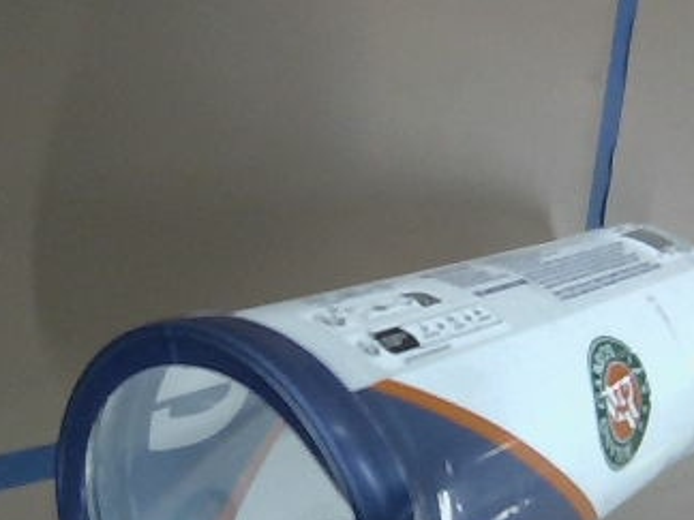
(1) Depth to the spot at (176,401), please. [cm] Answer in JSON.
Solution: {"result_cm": 20.3}
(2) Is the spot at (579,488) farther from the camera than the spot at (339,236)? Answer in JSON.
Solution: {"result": false}
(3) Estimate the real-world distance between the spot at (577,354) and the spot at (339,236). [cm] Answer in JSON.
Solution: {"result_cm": 9.5}
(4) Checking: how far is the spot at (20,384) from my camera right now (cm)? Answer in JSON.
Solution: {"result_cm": 23.8}
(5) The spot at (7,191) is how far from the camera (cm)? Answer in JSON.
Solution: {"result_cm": 22.5}
